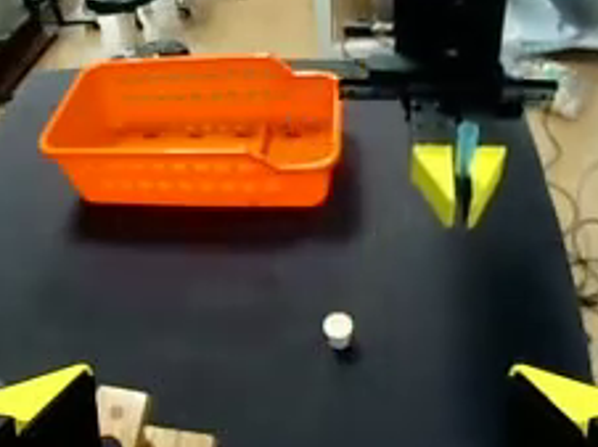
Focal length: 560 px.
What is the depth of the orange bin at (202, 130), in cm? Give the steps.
Physical span ≈ 32.0 cm
Opposite edges: (46, 130), (340, 130)
Span in the image = 340 - 46 = 294 px
Depth = focal length · physical span / span in the image = 560 · 32.0 / 294 = 61.0 cm
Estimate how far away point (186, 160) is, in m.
0.505
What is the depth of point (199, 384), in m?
0.426
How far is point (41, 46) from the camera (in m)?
2.363
